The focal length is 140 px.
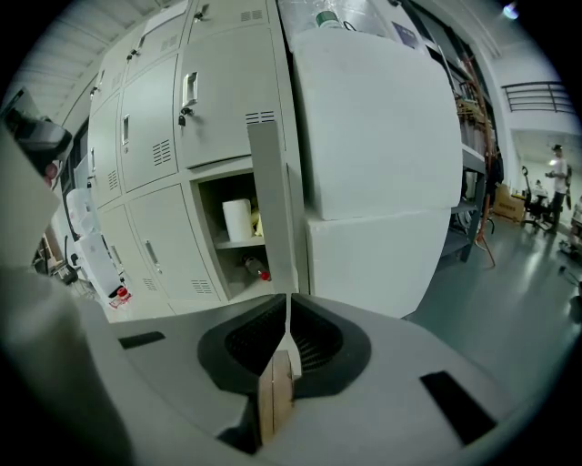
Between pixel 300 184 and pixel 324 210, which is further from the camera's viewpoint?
pixel 300 184

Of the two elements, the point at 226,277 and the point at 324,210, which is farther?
the point at 226,277

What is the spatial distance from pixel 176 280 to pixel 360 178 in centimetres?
66.2

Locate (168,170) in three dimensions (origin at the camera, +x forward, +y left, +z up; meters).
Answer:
(0.290, 0.338, 0.165)

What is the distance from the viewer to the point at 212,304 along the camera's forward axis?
1.469ft

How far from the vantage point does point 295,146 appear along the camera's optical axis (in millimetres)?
298

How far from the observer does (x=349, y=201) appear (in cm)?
29.4

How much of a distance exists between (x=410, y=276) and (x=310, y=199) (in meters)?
0.443

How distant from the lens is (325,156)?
26.2cm

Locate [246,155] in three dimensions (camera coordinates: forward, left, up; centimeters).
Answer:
(29.7, 10.3, 17.9)

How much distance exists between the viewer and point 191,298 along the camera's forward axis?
434mm

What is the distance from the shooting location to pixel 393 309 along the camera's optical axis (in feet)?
1.412

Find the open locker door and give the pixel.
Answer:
(271, 210)

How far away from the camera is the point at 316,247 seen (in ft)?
0.983

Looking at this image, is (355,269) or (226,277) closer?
(355,269)

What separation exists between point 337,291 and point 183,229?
484 millimetres

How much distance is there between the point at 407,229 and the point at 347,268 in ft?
0.680

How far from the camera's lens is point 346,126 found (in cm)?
23.5
